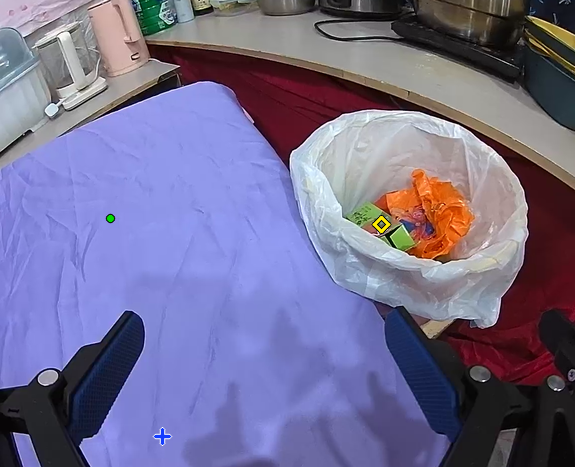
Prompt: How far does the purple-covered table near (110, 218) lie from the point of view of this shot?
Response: 32.0cm.

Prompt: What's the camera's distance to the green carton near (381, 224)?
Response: 31.0cm.

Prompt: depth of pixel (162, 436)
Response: 18.0cm.

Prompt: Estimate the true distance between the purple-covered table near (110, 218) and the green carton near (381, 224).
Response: 30.4cm.

